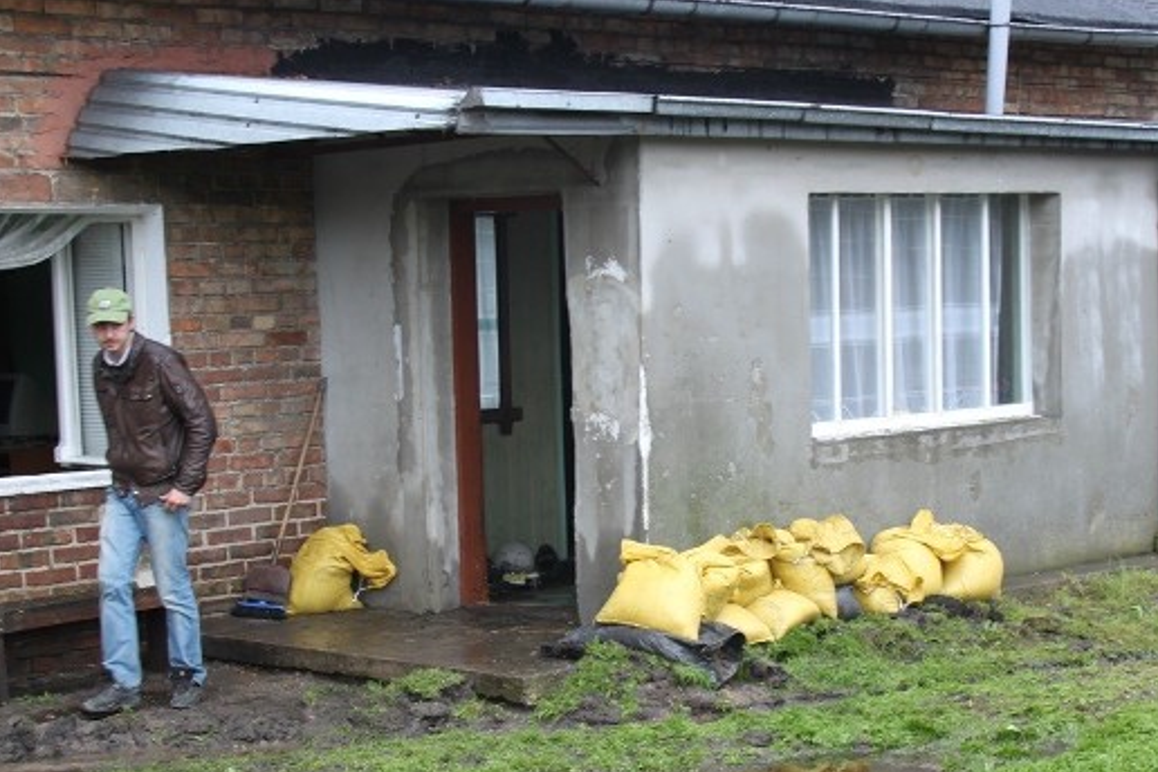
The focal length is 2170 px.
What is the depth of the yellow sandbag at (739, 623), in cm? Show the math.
Endpoints: (720, 608), (772, 641)
Real size ≈ 31.2 cm
Size in the image = √((772 - 720)² + (641 - 608)²) = 62 px
Depth = focal length · real size / size in the image = 2170 · 31.2 / 62 = 1092.0 cm
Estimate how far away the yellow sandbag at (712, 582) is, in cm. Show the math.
Endpoints: (696, 548), (717, 619)
Real size ≈ 36.7 cm
Size in the image = √((717 - 696)² + (619 - 548)²) = 74 px
Depth = focal length · real size / size in the image = 2170 · 36.7 / 74 = 1076.2 cm
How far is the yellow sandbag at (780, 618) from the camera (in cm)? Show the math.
Endpoints: (768, 630), (816, 603)
Real size ≈ 28.1 cm
Size in the image = √((816 - 768)² + (630 - 603)²) = 55 px
Depth = focal length · real size / size in the image = 2170 · 28.1 / 55 = 1108.7 cm
